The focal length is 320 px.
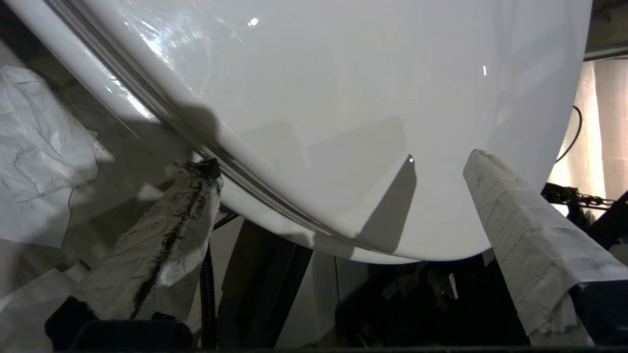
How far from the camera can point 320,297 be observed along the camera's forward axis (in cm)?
38.0
